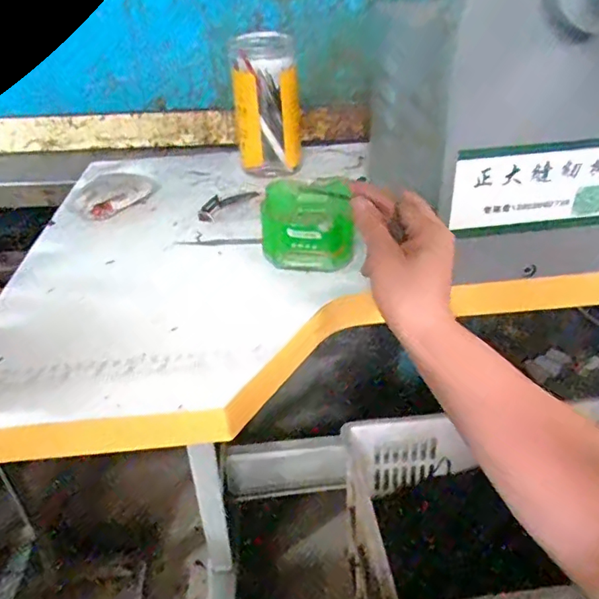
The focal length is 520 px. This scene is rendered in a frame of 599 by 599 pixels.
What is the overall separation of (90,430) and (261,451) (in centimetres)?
63.6

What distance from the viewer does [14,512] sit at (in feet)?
3.009

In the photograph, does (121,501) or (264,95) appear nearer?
(264,95)

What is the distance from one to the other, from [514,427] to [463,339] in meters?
0.074

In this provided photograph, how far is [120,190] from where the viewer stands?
645 mm

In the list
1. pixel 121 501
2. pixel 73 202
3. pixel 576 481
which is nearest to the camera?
pixel 576 481

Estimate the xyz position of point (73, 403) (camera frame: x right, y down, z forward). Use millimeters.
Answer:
(-164, 76, 381)

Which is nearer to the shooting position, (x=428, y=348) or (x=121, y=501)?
(x=428, y=348)

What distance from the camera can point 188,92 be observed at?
93.6 centimetres

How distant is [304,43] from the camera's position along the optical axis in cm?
87.2

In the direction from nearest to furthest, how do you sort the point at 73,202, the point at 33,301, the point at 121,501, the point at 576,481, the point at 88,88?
the point at 576,481 < the point at 33,301 < the point at 73,202 < the point at 88,88 < the point at 121,501

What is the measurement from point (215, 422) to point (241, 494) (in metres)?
0.646

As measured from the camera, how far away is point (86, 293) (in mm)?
499

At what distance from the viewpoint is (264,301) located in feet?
1.657

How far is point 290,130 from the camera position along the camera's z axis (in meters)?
0.695

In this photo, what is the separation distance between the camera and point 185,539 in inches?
41.75

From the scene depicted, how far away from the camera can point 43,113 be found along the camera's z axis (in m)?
0.953

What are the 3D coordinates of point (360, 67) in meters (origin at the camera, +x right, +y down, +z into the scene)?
(0.100, -0.379, 0.859)

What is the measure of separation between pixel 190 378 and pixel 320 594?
0.733 m

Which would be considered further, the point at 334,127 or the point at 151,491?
the point at 151,491

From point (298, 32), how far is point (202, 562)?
3.280 feet

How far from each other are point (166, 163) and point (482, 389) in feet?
1.855

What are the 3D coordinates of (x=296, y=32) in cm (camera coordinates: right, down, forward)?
(-0.5, -44.0, 86.5)
